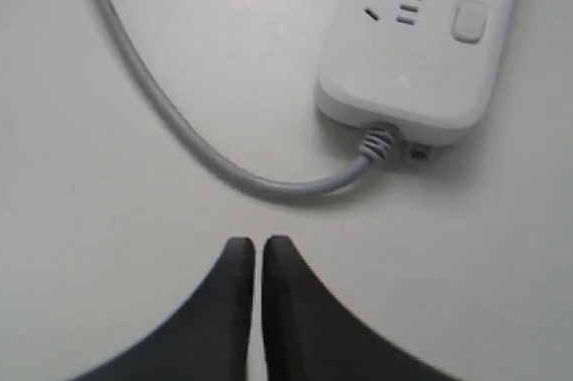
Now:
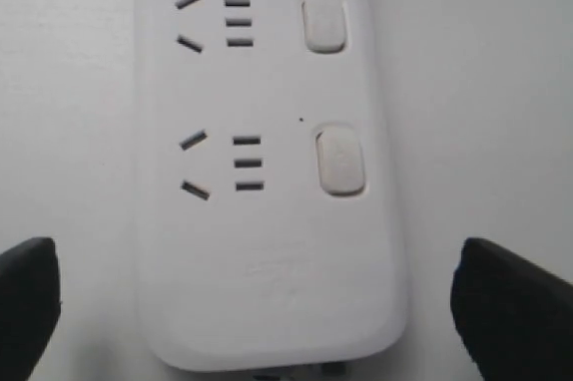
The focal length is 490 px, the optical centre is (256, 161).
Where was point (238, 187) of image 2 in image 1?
[398, 19]
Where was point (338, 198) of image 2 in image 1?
[459, 42]
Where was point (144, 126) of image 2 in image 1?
out of view
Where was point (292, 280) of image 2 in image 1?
[412, 75]
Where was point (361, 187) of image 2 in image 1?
[477, 39]
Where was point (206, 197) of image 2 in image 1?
[376, 19]
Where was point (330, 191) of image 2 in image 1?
[455, 37]
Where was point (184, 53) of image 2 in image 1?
out of view
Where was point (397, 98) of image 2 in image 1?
[530, 18]
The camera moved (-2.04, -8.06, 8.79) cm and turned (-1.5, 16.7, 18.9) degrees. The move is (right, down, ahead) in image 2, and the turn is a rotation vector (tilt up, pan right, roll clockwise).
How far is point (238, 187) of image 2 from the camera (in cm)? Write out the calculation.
In image 1: (398, 19)
Lens distortion: small
With the camera's turn undone = (398, 19) rotated by (1.5, -16.7, -18.9) degrees = (200, -6)
Disparity in y = -6 - 187 = -193 px
Pixels from centre = -6 - 161 = -167 px
Depth = (focal length * move down - pixels from centre * move ahead) / disparity = (490 * (-8.06) - (-167) * 8.79) / (-193) = (-3949.4 - (-1467.93)) / (-193) = -2481.47 / (-193) = 12.9 cm
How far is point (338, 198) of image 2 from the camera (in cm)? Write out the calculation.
In image 1: (459, 42)
Lens distortion: small
With the camera's turn undone = (459, 42) rotated by (1.5, -16.7, -18.9) degrees = (261, 2)
Disparity in y = 2 - 198 = -196 px
Pixels from centre = 2 - 161 = -159 px
Depth = (focal length * move down - pixels from centre * move ahead) / disparity = (490 * (-8.06) - (-159) * 8.79) / (-196) = (-3949.4 - (-1397.61)) / (-196) = -2551.79 / (-196) = 13.0 cm
